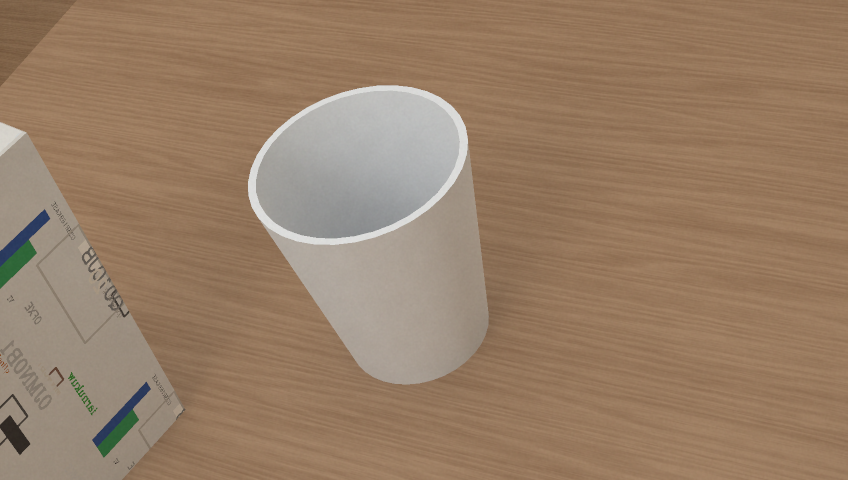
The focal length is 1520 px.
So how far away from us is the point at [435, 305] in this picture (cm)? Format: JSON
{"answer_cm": 55.7}

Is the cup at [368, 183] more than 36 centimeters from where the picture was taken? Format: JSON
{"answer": true}

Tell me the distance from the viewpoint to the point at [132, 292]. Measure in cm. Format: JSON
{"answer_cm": 66.7}

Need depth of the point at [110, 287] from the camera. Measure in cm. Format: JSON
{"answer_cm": 55.6}

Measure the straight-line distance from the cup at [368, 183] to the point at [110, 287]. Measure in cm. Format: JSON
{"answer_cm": 10.9}

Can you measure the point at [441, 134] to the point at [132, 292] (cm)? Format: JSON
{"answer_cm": 17.9}

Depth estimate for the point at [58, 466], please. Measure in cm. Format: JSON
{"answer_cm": 56.3}

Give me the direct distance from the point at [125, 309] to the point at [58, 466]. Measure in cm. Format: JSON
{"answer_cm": 6.3}

